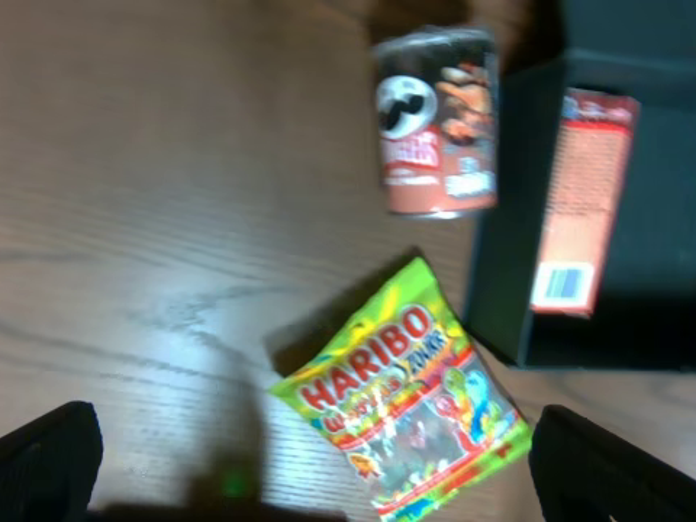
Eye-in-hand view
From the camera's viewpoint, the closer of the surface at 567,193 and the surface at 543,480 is the surface at 543,480.
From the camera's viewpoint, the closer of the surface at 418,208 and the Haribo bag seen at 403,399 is the surface at 418,208.
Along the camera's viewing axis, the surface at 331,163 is 0.33 m out.
